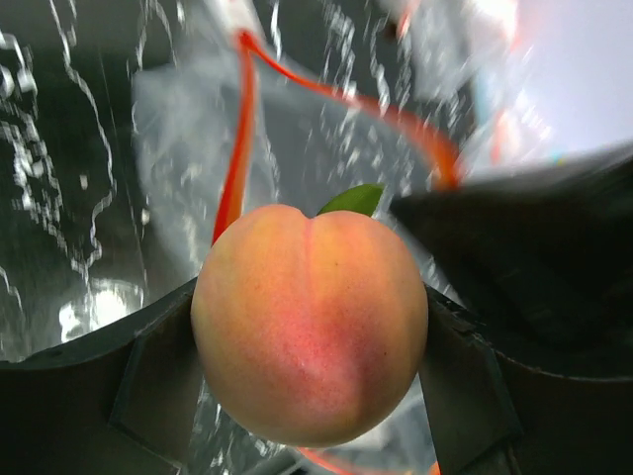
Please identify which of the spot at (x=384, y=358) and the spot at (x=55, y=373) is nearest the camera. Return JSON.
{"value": "spot at (x=55, y=373)"}
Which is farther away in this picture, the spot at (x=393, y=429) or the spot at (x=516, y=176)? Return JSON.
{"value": "spot at (x=393, y=429)"}
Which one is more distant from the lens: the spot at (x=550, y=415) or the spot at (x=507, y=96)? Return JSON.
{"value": "spot at (x=507, y=96)"}
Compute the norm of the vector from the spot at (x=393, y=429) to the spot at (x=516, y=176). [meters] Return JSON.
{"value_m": 0.445}
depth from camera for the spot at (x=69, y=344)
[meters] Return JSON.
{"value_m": 0.084}
